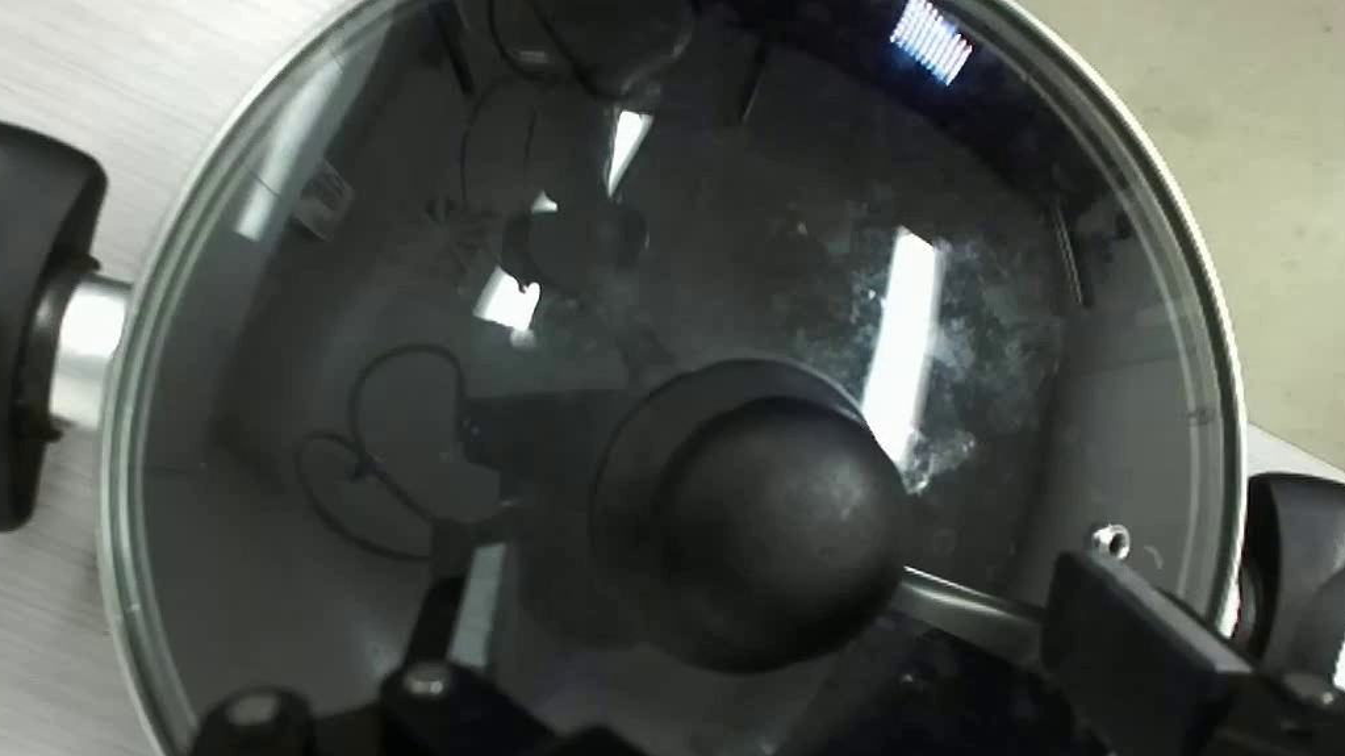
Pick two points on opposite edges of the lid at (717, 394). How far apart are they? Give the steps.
True size ≈ 24.2 cm
Edge pixels: (121, 371), (1238, 415)
Size in the image = √((1238 - 121)² + (415 - 371)²) = 1118 px
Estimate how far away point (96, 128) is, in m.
0.284
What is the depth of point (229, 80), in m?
0.288
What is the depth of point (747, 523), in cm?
16.3
